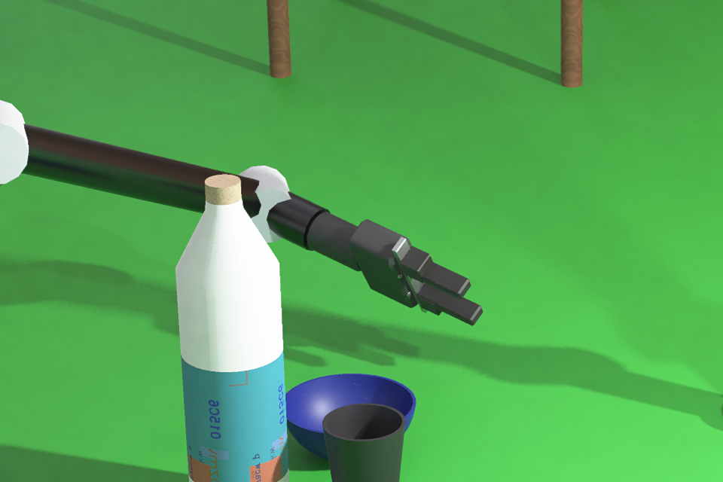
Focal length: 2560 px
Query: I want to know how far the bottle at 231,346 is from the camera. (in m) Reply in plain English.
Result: I'd estimate 2.15 meters.
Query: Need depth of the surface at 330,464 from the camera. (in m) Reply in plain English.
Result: Estimated at 2.21 meters.
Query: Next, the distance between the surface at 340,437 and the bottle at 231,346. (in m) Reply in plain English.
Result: I'd say 0.12 meters.
